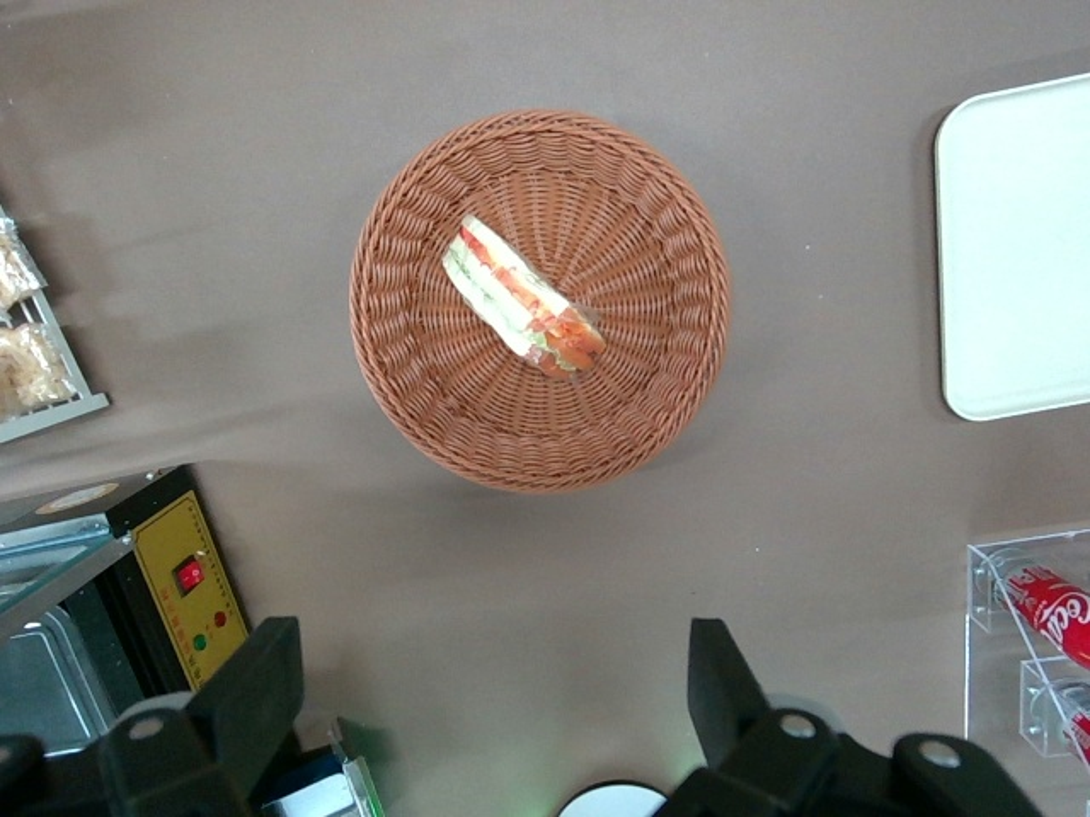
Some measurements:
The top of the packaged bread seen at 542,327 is 12.8 centimeters above the work surface.
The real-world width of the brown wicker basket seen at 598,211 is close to 29.0 centimeters.
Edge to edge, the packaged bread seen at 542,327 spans 4.8 centimeters.
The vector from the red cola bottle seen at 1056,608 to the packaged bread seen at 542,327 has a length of 47.7 centimeters.
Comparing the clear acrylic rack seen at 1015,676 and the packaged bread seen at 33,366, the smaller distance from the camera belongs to the packaged bread.
